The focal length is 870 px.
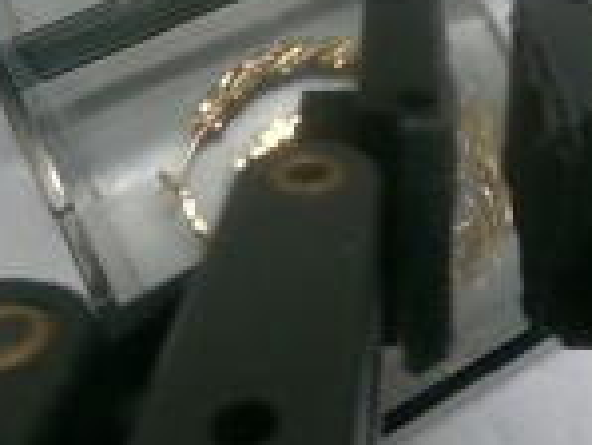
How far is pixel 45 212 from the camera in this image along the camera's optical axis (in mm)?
134

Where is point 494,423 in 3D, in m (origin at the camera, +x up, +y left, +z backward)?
(-0.031, -0.031, -0.136)

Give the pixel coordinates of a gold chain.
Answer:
(248, 81)

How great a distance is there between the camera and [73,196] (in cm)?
13.4

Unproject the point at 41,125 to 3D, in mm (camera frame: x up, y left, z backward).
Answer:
(15, 38, -135)

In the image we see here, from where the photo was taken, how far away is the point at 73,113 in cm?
13.6

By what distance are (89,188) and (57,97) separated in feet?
0.049

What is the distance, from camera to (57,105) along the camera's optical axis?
135mm

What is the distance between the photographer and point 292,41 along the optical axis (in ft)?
0.460

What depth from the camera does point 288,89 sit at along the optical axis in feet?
0.457

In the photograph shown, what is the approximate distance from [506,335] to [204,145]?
0.056m

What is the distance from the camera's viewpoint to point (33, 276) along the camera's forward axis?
0.435 ft

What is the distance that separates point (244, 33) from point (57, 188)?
3.7 cm

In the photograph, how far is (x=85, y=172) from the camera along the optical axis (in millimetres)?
135
